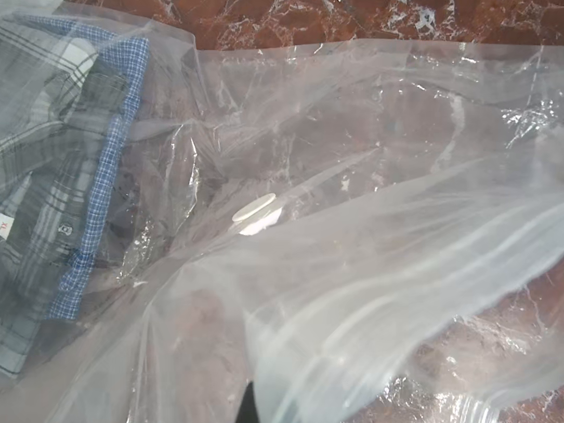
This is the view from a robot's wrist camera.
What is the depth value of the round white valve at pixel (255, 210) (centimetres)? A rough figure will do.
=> 35 centimetres
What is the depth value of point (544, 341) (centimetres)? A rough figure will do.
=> 32 centimetres
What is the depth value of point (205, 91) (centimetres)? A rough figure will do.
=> 37 centimetres
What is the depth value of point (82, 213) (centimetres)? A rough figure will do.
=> 33 centimetres
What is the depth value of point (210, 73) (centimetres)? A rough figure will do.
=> 37 centimetres
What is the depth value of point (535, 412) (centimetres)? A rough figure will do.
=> 31 centimetres
